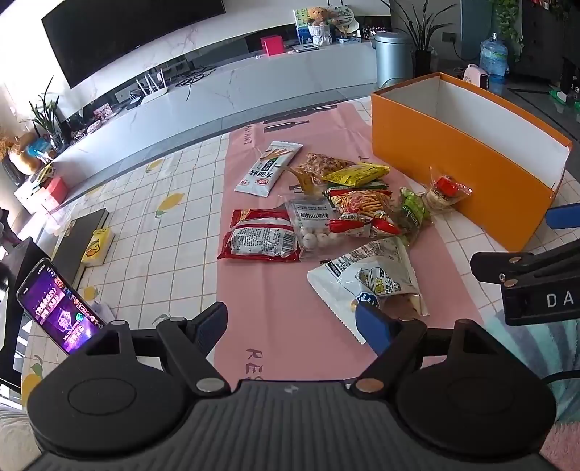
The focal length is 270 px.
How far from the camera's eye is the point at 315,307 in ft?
0.94

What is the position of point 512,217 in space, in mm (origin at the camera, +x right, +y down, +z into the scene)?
(269, -30, 246)

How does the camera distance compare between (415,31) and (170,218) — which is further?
(415,31)

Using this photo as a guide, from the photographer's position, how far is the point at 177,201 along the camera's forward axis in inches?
17.90

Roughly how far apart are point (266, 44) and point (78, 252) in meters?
1.69

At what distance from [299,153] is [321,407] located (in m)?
0.46

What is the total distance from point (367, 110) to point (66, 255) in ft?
2.37

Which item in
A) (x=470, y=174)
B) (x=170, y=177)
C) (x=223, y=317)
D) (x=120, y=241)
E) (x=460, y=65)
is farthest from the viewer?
(x=460, y=65)

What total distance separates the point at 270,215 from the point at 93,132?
6.024 feet

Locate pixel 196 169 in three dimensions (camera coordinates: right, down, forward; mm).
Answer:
(-189, -145, 506)

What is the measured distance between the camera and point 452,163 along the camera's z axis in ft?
0.97

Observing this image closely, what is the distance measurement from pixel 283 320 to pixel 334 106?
0.50m

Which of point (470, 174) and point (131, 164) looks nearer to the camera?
point (470, 174)

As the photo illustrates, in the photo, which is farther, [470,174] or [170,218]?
[170,218]

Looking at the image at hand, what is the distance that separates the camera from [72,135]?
1.47 meters

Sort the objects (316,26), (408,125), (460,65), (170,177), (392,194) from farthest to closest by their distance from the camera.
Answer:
(460,65) > (316,26) > (170,177) > (392,194) > (408,125)

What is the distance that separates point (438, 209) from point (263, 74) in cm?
155.2

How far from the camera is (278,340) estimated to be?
10.62 inches

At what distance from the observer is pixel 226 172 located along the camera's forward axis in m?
0.47

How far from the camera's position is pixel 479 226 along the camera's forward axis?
306 mm

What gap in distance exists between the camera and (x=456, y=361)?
61mm

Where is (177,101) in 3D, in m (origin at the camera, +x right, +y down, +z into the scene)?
(-0.714, -0.885, 1.441)

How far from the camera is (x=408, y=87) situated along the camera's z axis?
37.5cm
